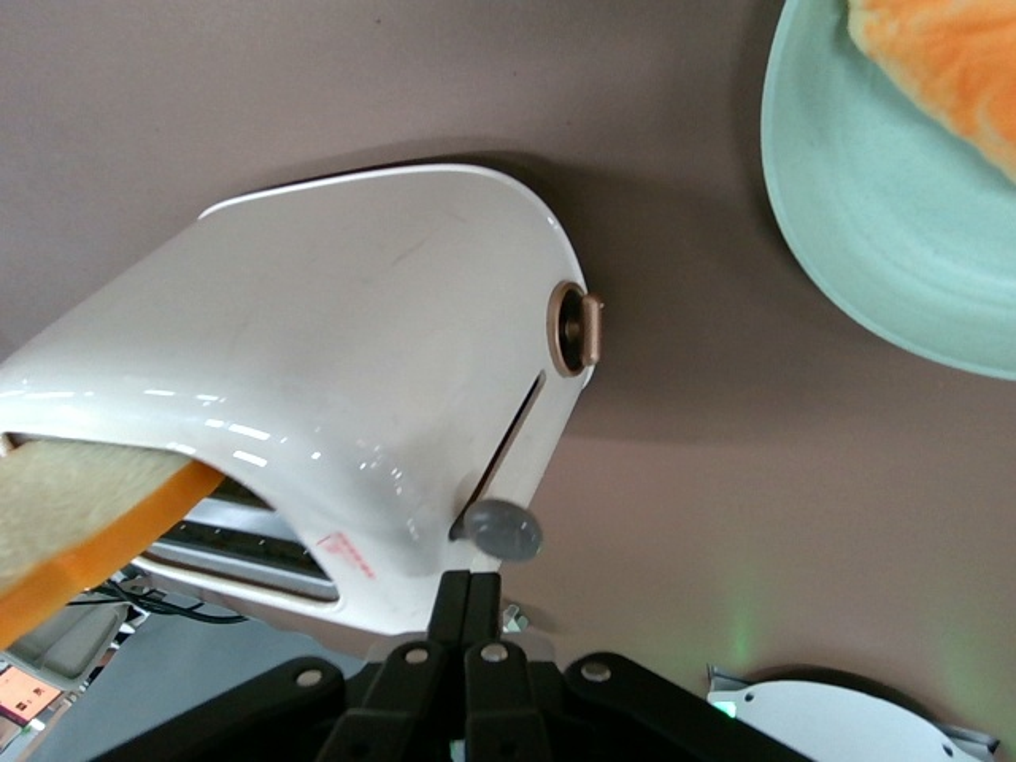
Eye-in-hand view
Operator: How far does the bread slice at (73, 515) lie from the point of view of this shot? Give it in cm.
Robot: 18.8 cm.
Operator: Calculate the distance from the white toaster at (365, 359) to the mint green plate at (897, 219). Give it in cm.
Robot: 18.9 cm.
